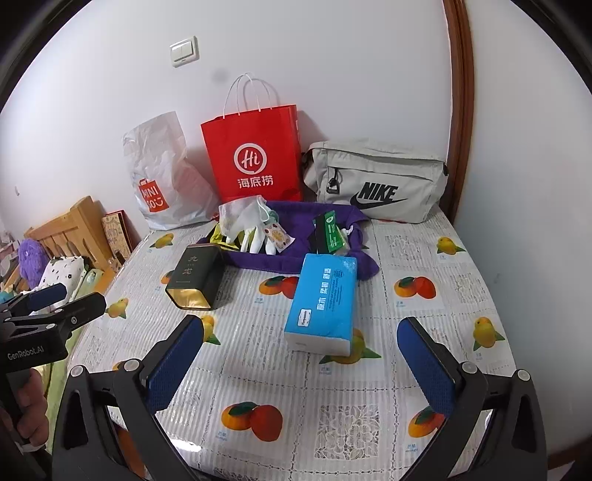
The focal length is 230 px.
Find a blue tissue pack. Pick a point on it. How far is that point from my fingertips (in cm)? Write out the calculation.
Where the fingertips would meet: at (302, 314), depth ≈ 12.9 cm
Blue tissue pack: at (319, 324), depth ≈ 28.4 cm
Ahead = object depth − fingertip depth = 28.4 − 12.9 = 15.5 cm
Right of the fingertips ≈ 2.3 cm
Down from the fingertips ≈ 5.8 cm
Straight-line distance = √(ahead² + right² + down²) = √(15.5² + 2.3² + 5.8²) = 16.7 cm
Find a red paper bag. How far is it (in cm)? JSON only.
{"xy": [254, 147], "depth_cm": 50.9}
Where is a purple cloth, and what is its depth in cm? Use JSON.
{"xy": [296, 216], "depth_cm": 57.8}
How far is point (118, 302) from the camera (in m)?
0.401
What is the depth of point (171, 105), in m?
0.515
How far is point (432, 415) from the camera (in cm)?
20.5
